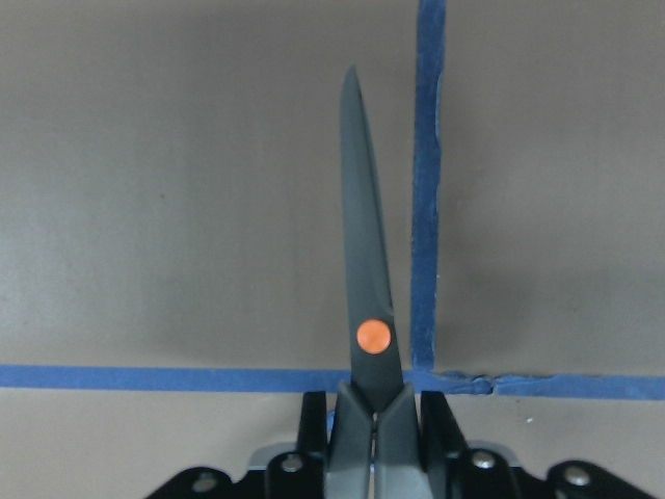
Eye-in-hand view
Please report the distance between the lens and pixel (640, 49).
18cm
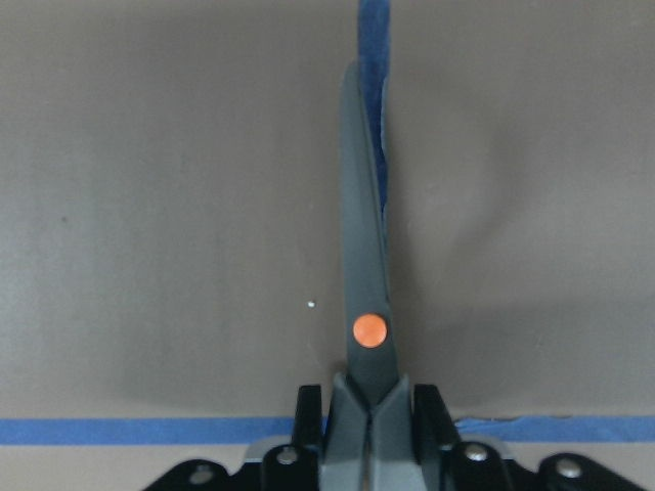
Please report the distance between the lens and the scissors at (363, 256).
15cm
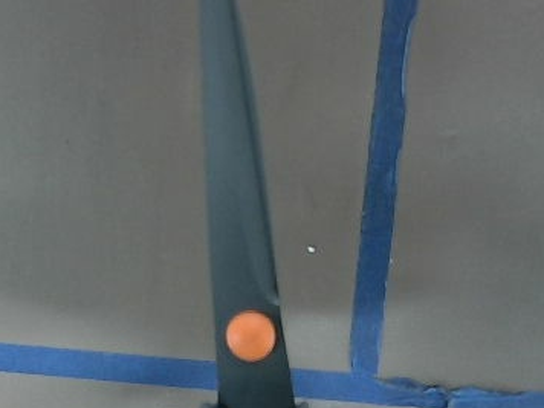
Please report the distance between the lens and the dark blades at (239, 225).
15cm
